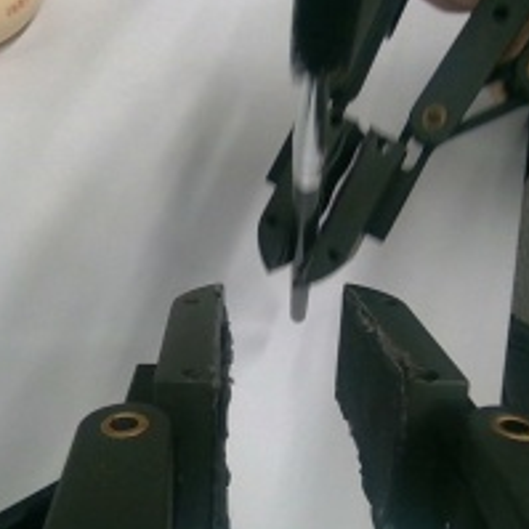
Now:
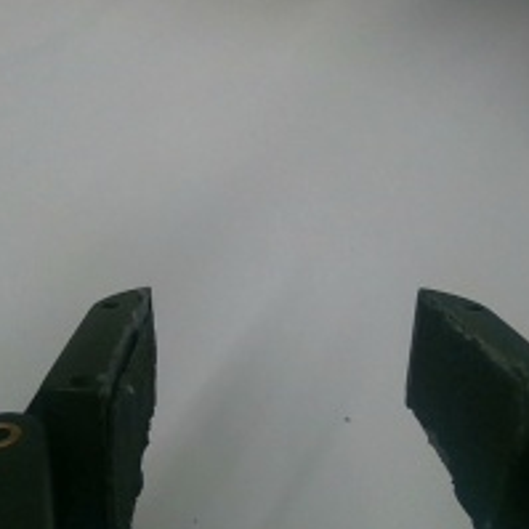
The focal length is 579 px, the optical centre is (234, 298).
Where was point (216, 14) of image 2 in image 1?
out of view
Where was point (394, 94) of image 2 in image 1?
[180, 188]
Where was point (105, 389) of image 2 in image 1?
on the gripper
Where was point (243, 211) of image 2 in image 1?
[20, 387]
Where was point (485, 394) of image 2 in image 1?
on the gripper
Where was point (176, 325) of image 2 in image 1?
out of view
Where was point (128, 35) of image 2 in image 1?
out of view
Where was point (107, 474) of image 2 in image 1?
on the gripper
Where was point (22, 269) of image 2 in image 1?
out of view
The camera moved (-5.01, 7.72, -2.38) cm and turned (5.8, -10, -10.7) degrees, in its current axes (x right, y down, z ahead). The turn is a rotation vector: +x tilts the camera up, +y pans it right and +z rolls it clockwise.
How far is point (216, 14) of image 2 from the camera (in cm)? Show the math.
Match in image 1: out of view, so can't triangulate
Estimated depth ~ 29.7 cm
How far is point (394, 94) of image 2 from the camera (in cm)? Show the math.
Match in image 1: (180, 188)
Lens distortion: small
Without the rotation = (180, 188) rotated by (-5.8, 10, 10.7) degrees = (297, 249)
Parallax in y = 249 - 94 = 155 px
Pixels from centre = 249 - 298 = -49 px
Depth = (focal length * move down - pixels from centre * move ahead) / parallax = (579 * 7.72 - (-49) * (-2.38)) / 155 = (4469.88 - 116.62) / 155 = 4353.26 / 155 = 28.1 cm
